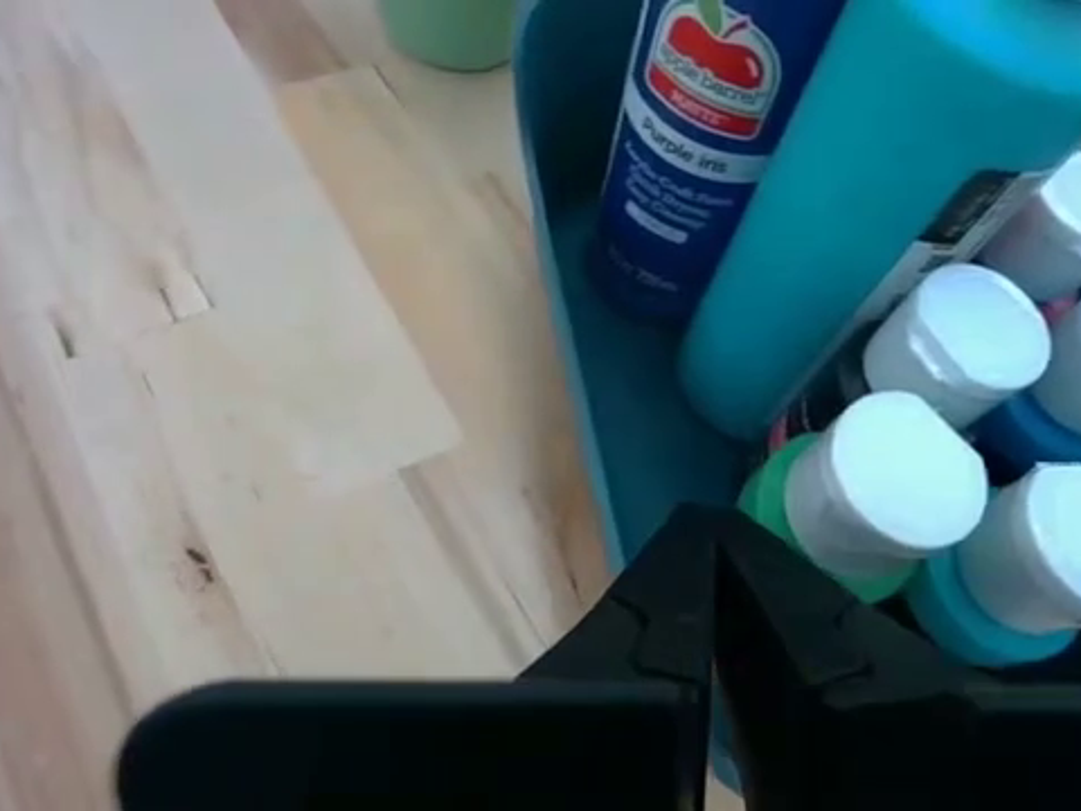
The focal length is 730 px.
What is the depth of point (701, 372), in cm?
21.4
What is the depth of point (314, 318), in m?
0.218
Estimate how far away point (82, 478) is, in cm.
18.5
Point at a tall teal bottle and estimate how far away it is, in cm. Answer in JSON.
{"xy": [965, 88], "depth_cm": 11.3}
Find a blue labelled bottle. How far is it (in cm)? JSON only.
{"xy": [724, 52], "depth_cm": 15.2}
